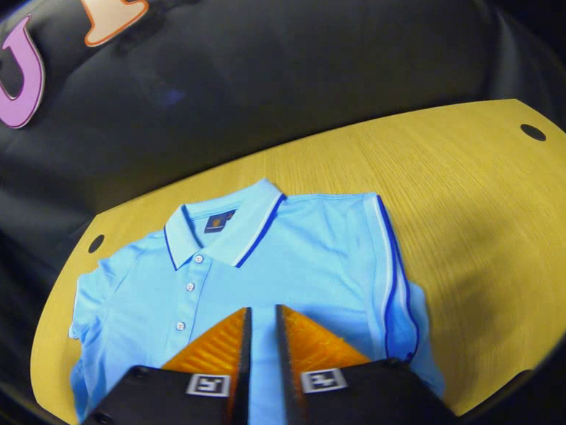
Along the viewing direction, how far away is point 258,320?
16.3 centimetres.

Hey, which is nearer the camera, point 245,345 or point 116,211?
Point 245,345.

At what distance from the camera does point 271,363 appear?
13.2 centimetres.

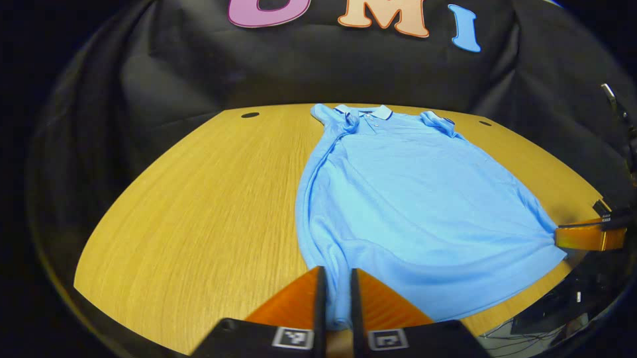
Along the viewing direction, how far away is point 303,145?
35.4 centimetres.

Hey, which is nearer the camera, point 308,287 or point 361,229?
Point 308,287.

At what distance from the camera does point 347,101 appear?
67.6 centimetres.

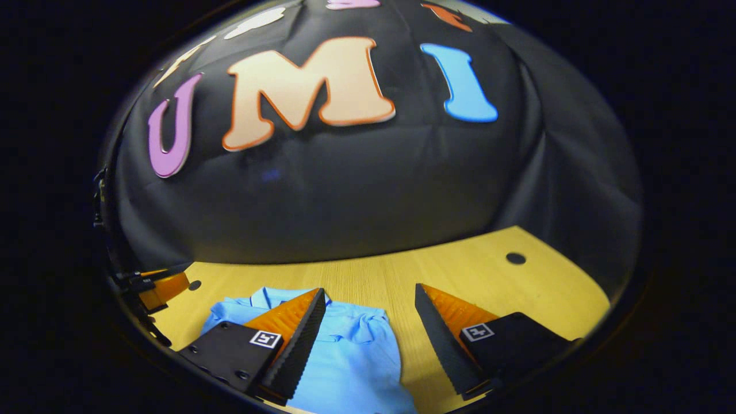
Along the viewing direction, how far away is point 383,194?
36.5 centimetres.

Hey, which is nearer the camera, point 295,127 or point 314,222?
Point 295,127.

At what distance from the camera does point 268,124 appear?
27.2 centimetres.

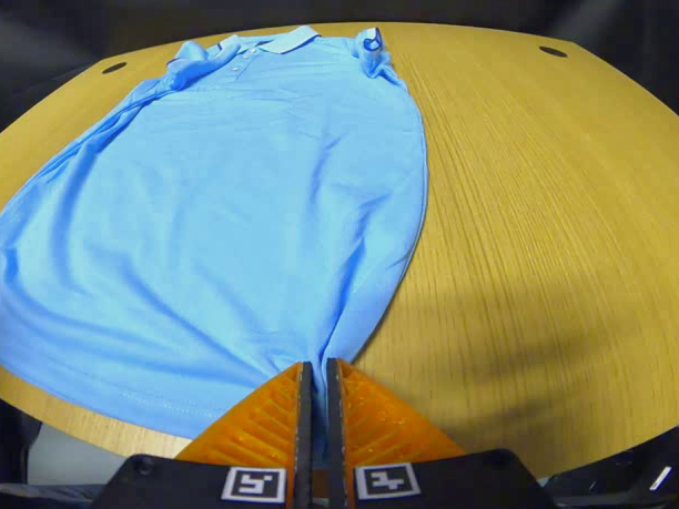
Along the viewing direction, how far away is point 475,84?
34.1 centimetres.

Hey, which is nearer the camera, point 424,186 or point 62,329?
Point 62,329.

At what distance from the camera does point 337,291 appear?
17.7 centimetres.

